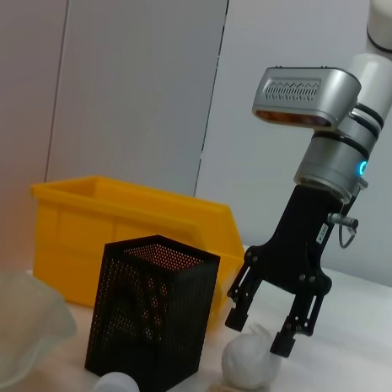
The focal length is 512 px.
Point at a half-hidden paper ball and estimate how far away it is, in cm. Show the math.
Position in the image: (245, 361)
Opposite edges: (233, 339), (269, 385)
Size in the image = sqrt((269 - 233)**2 + (385 - 339)**2) = 58 px
True size ~ 5.0 cm
Depth = focal length * true size / size in the image = 512 * 5.0 / 58 = 44.1 cm
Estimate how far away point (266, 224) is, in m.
0.981
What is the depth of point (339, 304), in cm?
73.6
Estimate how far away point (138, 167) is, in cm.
81.5
